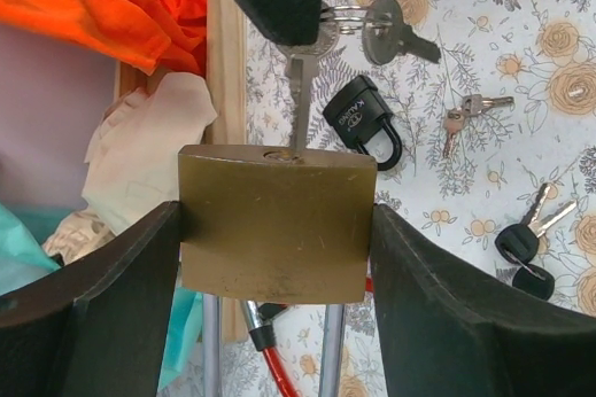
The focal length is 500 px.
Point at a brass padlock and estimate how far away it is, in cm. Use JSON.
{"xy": [276, 222], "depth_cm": 13.9}
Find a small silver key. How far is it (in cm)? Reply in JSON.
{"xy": [455, 118], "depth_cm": 41.5}
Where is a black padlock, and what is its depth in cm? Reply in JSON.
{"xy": [357, 115], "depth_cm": 45.9}
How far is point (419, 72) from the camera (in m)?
0.45
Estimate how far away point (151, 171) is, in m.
0.53
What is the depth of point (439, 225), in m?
0.42
